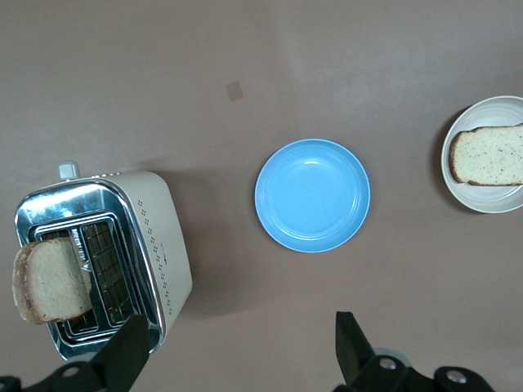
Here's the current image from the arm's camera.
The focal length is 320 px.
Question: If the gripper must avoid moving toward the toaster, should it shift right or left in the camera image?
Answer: right

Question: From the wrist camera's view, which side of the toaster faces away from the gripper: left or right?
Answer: left

